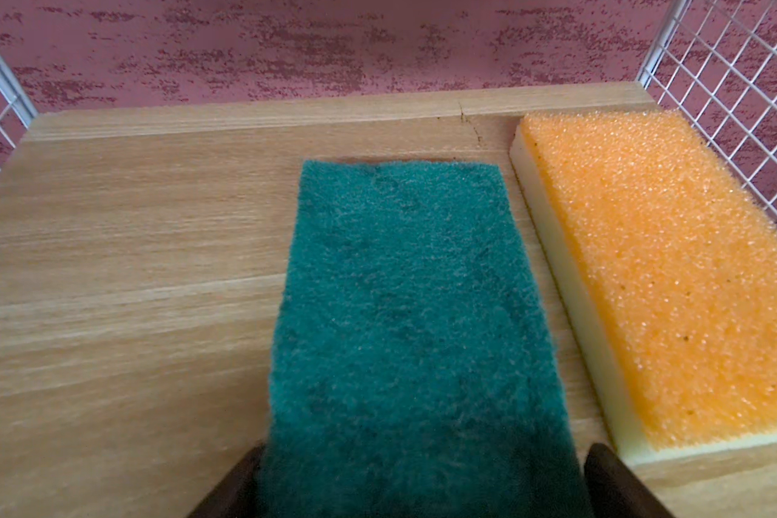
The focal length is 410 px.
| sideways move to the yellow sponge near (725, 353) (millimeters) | 77 to the right |
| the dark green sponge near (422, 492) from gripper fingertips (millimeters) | 10 |
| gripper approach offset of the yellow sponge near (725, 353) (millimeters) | 19 |
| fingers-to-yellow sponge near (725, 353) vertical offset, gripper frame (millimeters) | 16 up |
